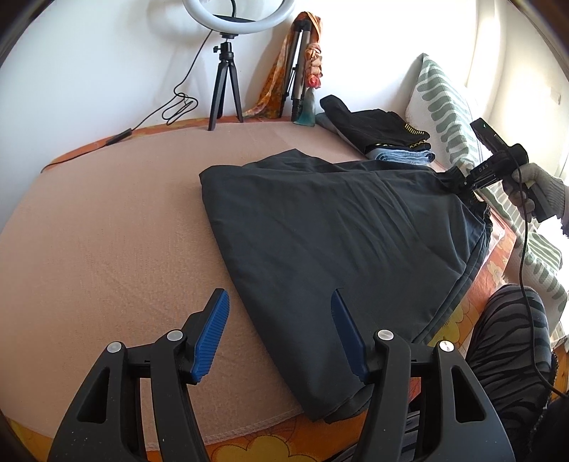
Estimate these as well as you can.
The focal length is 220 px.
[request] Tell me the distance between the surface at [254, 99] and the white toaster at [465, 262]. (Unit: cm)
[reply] This photo doesn't show any white toaster.
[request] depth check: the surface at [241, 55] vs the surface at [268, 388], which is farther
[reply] the surface at [241, 55]
